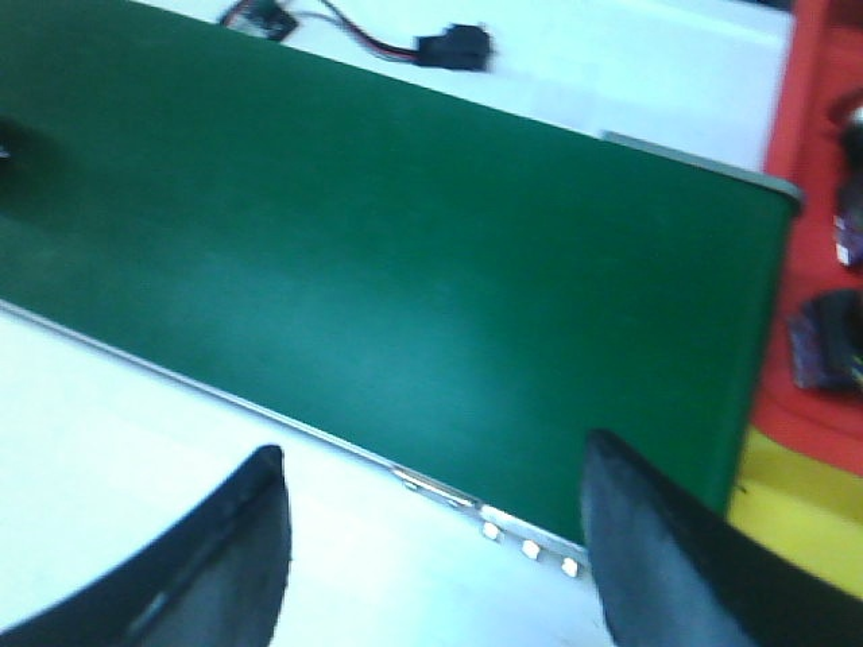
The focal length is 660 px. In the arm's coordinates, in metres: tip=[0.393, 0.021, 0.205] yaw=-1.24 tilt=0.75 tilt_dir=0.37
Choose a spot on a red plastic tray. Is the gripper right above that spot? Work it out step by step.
Red plastic tray: pixel (819, 425)
Spot straight below the gripper: (460, 546)
Error right in the picture ≈ 0.145 m
Error up in the picture ≈ 0.042 m
Picture right, in the arm's axes = (cos(yaw), sin(yaw)) = (cos(-1.24), sin(-1.24)) = (0.325, -0.946)
Picture up, in the arm's axes = (-sin(yaw), cos(yaw)) = (0.946, 0.325)
Move = error right × picture right + error up × picture up = 0.145 × (0.325, -0.946) + 0.042 × (0.946, 0.325) = (0.087, -0.124) m
Goal = tip + move = (0.393, 0.021) + (0.087, -0.124) = (0.480, -0.103) m
Length of the move = √(0.087² + (-0.124)²) = 0.151 m
Lined up (within 0.02 m)? 0.151 ≥ 0.02, so no
